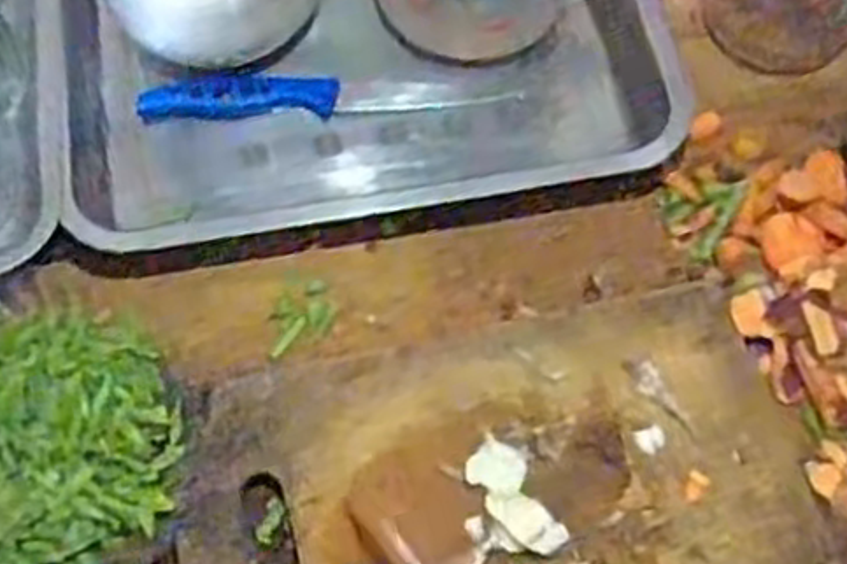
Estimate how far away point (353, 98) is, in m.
0.68
